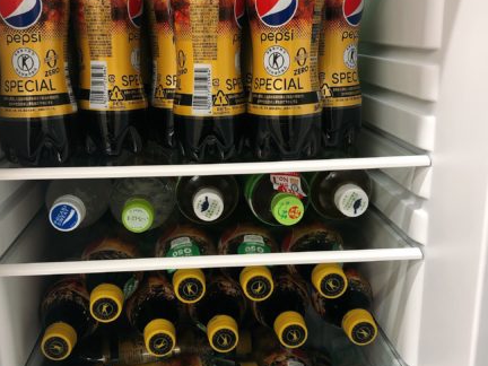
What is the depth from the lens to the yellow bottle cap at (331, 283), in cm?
55.2
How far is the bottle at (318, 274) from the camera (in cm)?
65.1
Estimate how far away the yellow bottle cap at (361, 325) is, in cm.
57.9
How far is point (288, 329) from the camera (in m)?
0.57
